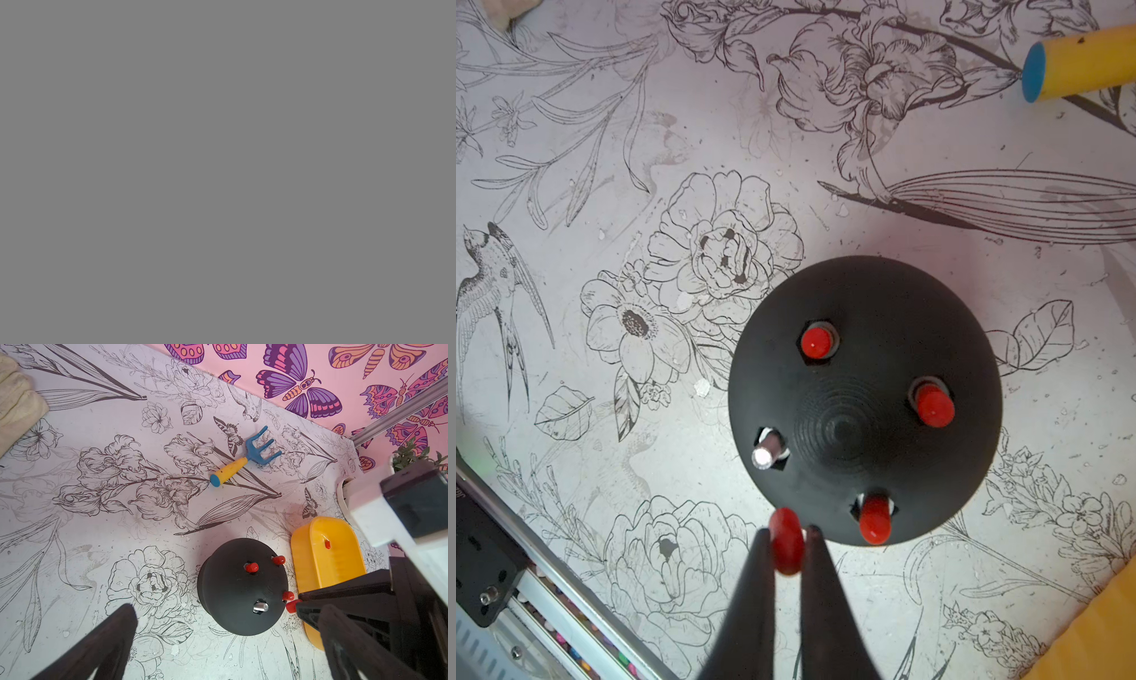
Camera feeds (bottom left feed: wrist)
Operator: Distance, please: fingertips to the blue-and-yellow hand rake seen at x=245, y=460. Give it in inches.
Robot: 13.6 in
